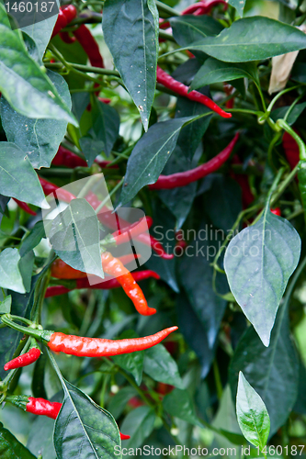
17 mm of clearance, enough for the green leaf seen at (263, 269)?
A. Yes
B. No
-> B
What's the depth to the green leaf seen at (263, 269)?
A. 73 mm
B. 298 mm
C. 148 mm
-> B
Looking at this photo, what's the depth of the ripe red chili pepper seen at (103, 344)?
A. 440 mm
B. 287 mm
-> B
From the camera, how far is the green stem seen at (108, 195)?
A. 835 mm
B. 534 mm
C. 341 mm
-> C
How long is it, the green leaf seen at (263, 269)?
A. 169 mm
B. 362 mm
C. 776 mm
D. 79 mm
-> D
